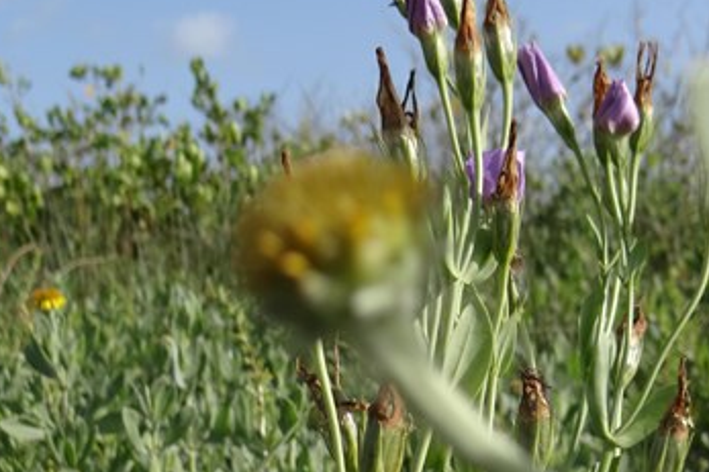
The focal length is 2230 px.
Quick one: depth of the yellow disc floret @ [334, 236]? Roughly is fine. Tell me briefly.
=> About 20 cm.
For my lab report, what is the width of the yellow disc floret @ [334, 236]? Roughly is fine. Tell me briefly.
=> About 2 cm, judging by the image.
